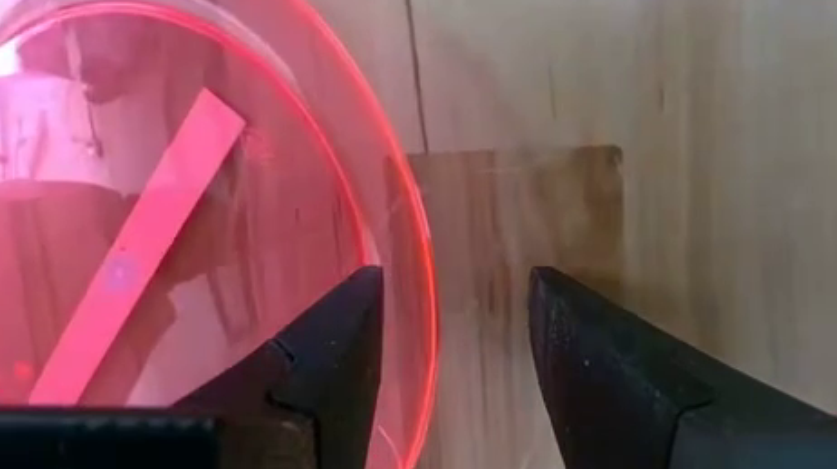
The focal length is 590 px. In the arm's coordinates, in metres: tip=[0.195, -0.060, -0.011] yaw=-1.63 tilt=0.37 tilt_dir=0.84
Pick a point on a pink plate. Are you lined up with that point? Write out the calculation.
Pink plate: pixel (124, 214)
Going straight down, the gripper lands at: (476, 276)
Gap right in the image ≈ -0.085 m
Gap up in the image ≈ 0.010 m
Image right, in the arm's axes = (cos(yaw), sin(yaw)) = (cos(-1.63), sin(-1.63)) = (-0.059, -0.998)
Image up, in the arm's axes = (-sin(yaw), cos(yaw)) = (0.998, -0.059)
Move = gap right × image right + gap up × image up = -0.085 × (-0.059, -0.998) + 0.010 × (0.998, -0.059) = (0.015, 0.084) m
Goal = tip + move = (0.195, -0.060) + (0.015, 0.084) = (0.210, 0.024) m
Length of the move = √(0.015² + 0.084²) = 0.085 m
Lined up (within 0.02 m)? 0.085 ≥ 0.02, so no
